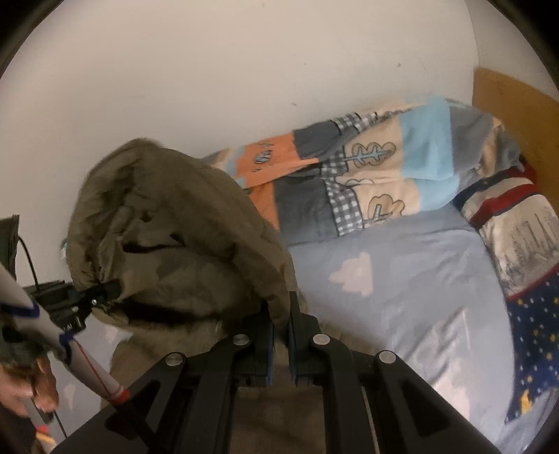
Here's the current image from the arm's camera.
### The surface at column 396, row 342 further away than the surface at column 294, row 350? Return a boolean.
true

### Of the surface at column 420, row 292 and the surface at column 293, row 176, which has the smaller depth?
the surface at column 420, row 292

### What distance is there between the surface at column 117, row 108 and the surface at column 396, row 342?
52.5 inches

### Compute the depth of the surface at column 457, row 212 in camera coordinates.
16.1 inches

